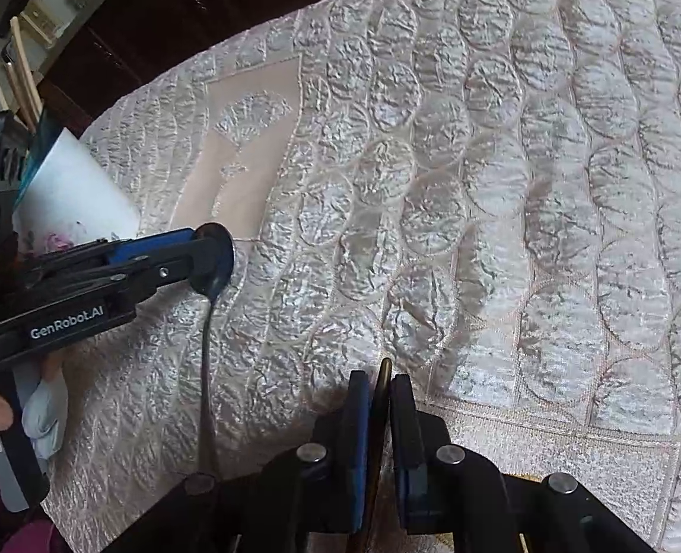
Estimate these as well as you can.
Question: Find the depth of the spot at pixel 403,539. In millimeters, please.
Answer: approximately 99 mm

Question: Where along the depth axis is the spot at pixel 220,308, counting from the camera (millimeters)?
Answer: approximately 187 mm

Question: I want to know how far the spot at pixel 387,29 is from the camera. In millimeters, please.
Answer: approximately 176 mm

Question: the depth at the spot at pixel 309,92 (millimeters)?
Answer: approximately 208 mm

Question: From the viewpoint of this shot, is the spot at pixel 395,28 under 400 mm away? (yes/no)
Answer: yes

